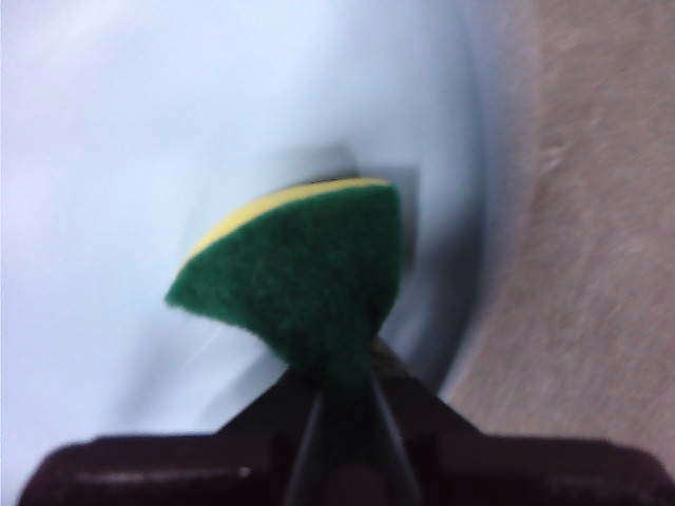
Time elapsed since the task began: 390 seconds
1. Is the surface at (39,226) less than 9 inches from the camera? True or false?
true
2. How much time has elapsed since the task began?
A total of 390 seconds has elapsed since the task began.
3. Checking: how far is the spot located at (306,274) from my camera right now? Reply in plain English.
It's roughly 4.4 inches from the lens.
4. depth from camera for the plate located at (157,137)
Reply in plain English.
I'd estimate 5.6 inches.
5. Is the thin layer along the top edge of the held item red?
No, the thin layer along the top edge of the held item is yellow.
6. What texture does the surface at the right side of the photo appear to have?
Mottled and speckled
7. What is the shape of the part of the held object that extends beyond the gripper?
It fans out from a narrow pinched base to a wider, curved top edge.
